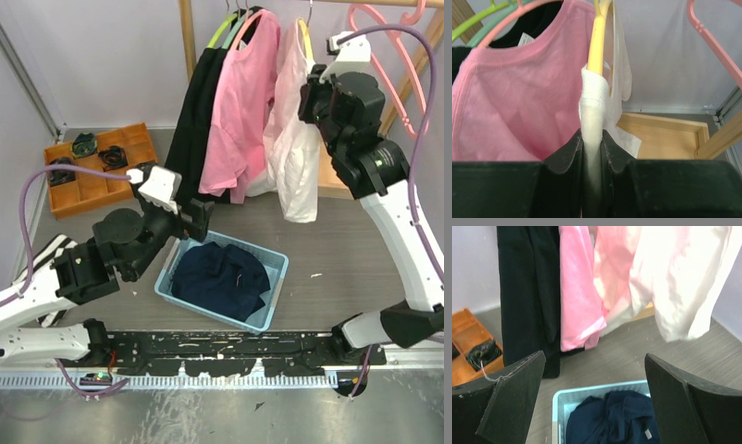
How far from the camera would you say pixel (520,396) is, in m?
Answer: 0.103
Let me check the distance from pixel (652,357) to the blue basket at (560,398). Give it in m.
Answer: 0.341
Measure the straight-line distance from pixel (467,432) to pixel (711,330). Give it in m.
Answer: 0.748
Looking at this photo, what's the depth of the blue basket at (560,398), in m?
Answer: 0.419
Tell me the distance from the viewpoint to pixel (467,432). Give it in m.
Answer: 0.064
